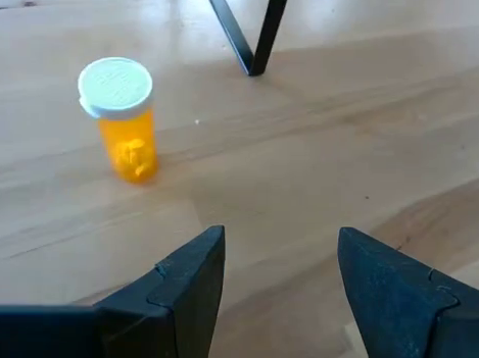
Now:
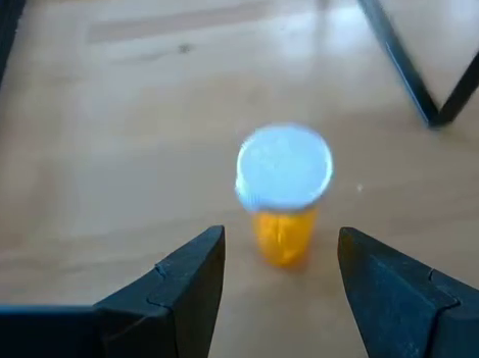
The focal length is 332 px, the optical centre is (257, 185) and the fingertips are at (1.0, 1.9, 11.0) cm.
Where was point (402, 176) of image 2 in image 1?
[229, 111]
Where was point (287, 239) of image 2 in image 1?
[137, 159]
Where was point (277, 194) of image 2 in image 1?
[112, 104]
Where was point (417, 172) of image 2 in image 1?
[240, 108]
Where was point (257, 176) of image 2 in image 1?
[95, 93]
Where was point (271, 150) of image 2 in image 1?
[106, 75]
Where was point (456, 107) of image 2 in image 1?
[265, 58]
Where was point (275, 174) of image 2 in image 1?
[110, 91]
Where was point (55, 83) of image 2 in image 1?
out of view
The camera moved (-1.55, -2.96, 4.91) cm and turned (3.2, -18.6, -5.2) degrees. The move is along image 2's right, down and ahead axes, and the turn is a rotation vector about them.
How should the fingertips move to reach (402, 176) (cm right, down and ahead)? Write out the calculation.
Match in image 1: (229, 111)
Lens distortion: small
With the camera's turn undone = (229, 111) rotated by (-3.2, 18.6, 5.2) degrees = (344, 131)
Parallax in x = 344 − 402 = -58 px
Pixels from centre = 344 − 257 = 87 px
Depth = (focal length × move right − pixels from centre × move ahead) / parallax = (332 × (-1.55) − 87 × 4.91) / (-58) = (-514.6 − 427.17) / (-58) = -941.77 / (-58) = 16.2 cm
Right of the camera = (x − centre x) × depth / focal length = (402 − 257) × 16.2 / 332 = 7.1 cm
Down from the camera = (y − centre y) × depth / focal length = (176 − 185) × 16.2 / 332 = -0.4 cm
Offset = (right, down, depth) − fingertips = (7.1, -0.4, 16.2) − (1.0, 1.9, 11.0) = (6.1, -2.3, 5.2) cm
Would closing now pinch that exact spot? no
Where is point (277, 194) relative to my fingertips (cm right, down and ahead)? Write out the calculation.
Match in image 1: (112, 104)
Lens distortion: small
With the camera's turn undone = (112, 104) rotated by (-3.2, 18.6, 5.2) degrees = (235, 122)
Parallax in y = 122 − 194 = -72 px
Pixels from centre = 122 − 185 = -63 px
Depth = (focal length × move down − pixels from centre × move ahead) / parallax = (332 × (-2.96) − (-63) × 4.91) / (-72) = (-982.72 − (-309.33)) / (-72) = -673.39 / (-72) = 9.4 cm
Right of the camera = (x − centre x) × depth / focal length = (277 − 257) × 9.4 / 332 = 0.6 cm
Down from the camera = (y − centre y) × depth / focal length = (194 − 185) × 9.4 / 332 = 0.3 cm
Offset = (right, down, depth) − fingertips = (0.6, 0.3, 9.4) − (1.0, 1.9, 11.0) = (-0.4, -1.6, -1.6) cm
Would closing now pinch that exact spot? no
